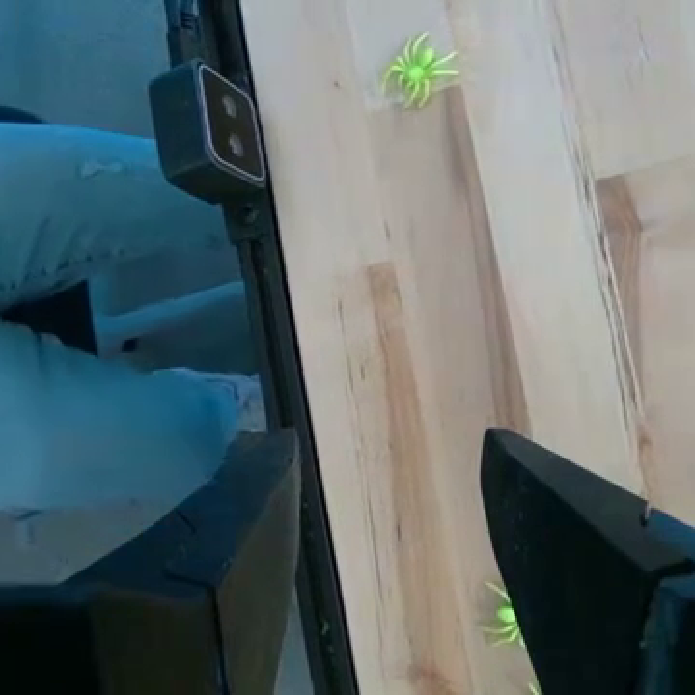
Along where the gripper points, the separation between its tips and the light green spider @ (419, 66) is 209 millimeters.
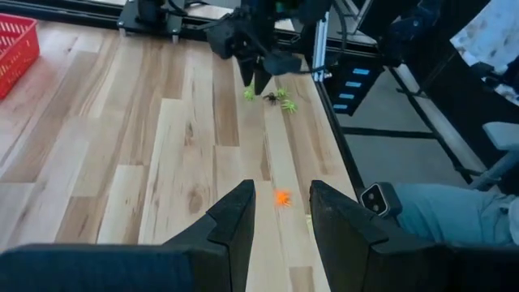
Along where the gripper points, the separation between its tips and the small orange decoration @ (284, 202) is 240 millimeters.
